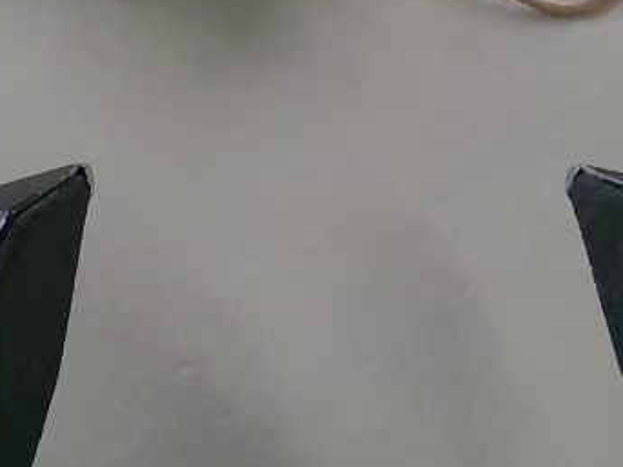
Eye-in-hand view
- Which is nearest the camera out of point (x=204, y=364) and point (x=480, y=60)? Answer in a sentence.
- It looks like point (x=204, y=364) is nearer.
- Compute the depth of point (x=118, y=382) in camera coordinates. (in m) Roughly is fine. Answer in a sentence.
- I'd say 0.12 m.
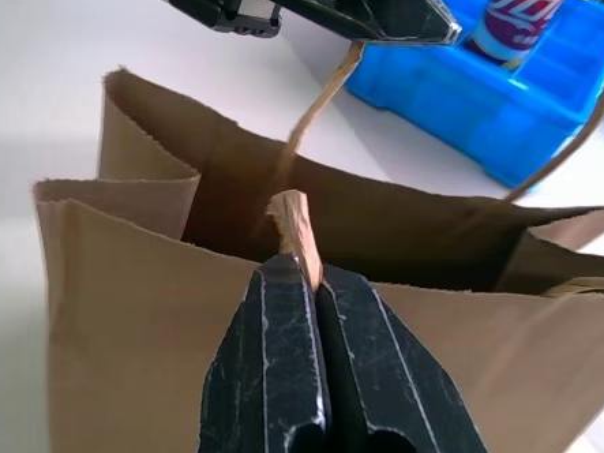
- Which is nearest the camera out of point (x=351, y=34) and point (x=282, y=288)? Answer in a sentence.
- It looks like point (x=282, y=288) is nearer.
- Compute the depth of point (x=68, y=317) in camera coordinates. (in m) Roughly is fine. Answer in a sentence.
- I'd say 0.13 m.
